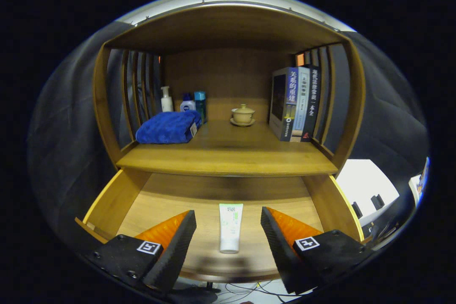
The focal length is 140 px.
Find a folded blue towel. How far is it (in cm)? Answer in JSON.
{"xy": [168, 127], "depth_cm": 34.5}
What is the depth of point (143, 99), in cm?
36.3
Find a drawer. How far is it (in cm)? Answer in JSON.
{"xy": [115, 200], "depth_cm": 24.4}
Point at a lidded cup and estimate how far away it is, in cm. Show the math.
Location: (243, 113)
Endpoints: (231, 115), (253, 115)
Size in the image = 253 - 231 = 22 px
Real size ≈ 7.6 cm
Depth = focal length · real size / size in the image = 140 · 7.6 / 22 = 48.4 cm
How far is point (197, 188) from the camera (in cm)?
37.4
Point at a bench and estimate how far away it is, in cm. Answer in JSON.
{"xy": [223, 157], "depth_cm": 30.5}
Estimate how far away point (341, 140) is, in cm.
22.9
